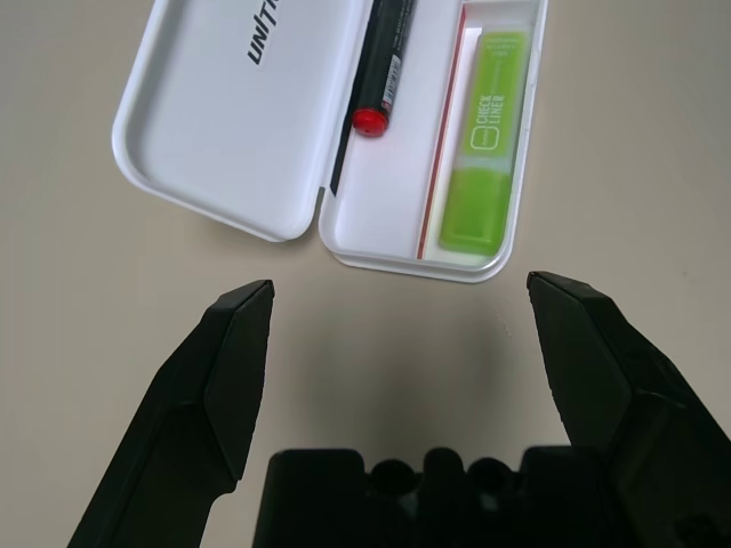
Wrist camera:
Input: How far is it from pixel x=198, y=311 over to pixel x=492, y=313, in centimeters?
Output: 14
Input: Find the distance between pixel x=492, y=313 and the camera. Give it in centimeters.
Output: 19
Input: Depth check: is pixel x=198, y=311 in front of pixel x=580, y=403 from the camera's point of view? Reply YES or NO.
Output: NO
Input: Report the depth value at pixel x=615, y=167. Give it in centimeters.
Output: 19
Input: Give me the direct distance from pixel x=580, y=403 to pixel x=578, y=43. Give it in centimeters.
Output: 19
